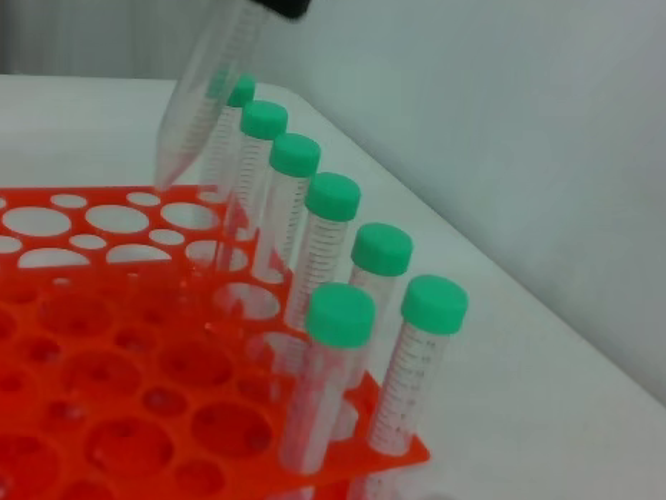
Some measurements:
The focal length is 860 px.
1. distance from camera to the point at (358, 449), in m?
Maybe 0.309 metres.
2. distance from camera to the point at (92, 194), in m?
Maybe 0.415 metres.
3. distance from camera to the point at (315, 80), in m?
Maybe 0.730 metres.
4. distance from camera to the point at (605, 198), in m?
Maybe 0.509 metres.
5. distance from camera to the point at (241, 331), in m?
Maybe 0.367 metres.
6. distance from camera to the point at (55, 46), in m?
Maybe 1.259 metres.
